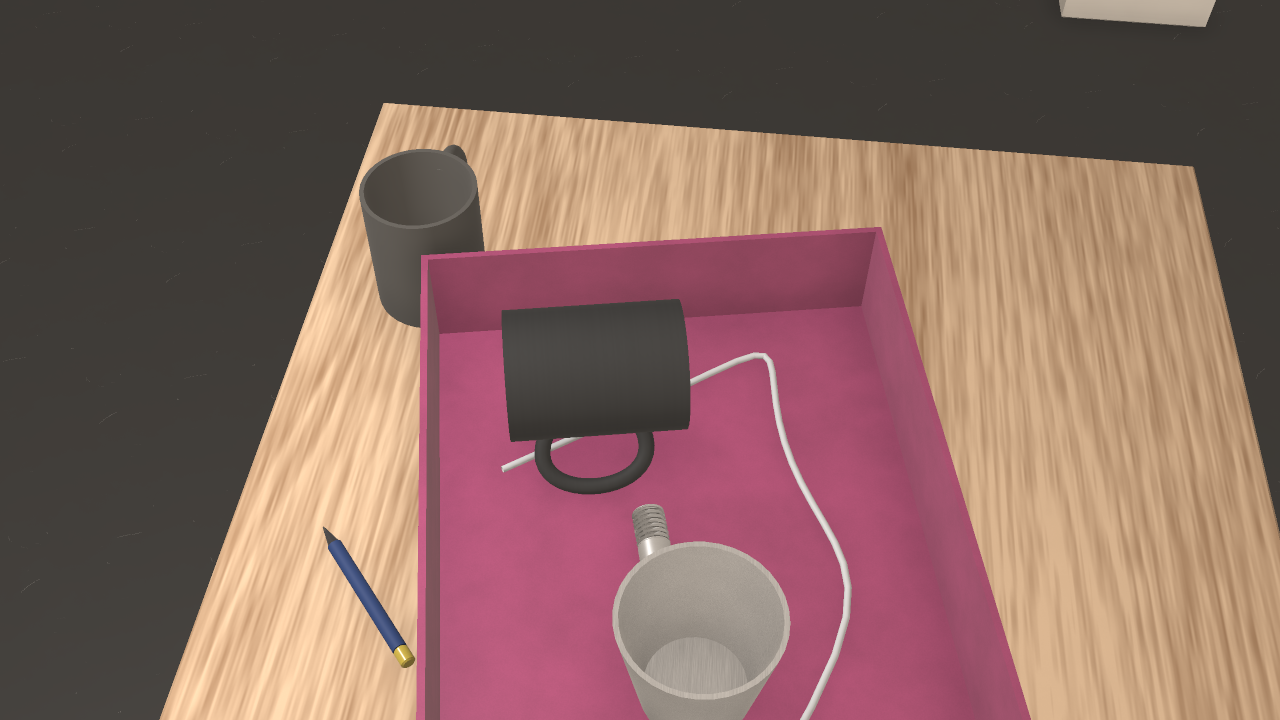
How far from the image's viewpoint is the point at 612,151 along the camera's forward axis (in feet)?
3.411

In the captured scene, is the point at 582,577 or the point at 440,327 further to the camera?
the point at 440,327

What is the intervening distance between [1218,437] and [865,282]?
247 millimetres

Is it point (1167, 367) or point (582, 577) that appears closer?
point (582, 577)

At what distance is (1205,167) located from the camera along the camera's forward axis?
1935 millimetres

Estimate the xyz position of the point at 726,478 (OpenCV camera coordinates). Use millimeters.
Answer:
(54, 74, 838)

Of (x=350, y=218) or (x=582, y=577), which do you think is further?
(x=350, y=218)

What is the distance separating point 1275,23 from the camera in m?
2.161

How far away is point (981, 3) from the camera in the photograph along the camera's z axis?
86.14 inches

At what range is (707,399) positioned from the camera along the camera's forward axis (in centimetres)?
87.8

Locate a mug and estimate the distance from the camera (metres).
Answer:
[415, 202], 0.928 metres

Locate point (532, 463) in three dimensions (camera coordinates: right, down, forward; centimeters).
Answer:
(-6.8, 6.5, 84.4)

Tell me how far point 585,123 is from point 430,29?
1.156 metres

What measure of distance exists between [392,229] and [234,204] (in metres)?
1.101

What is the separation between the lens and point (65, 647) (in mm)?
1425

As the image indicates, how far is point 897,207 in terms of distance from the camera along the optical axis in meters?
1.002

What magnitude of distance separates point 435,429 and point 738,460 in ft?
0.624

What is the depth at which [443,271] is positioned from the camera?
34.15 inches
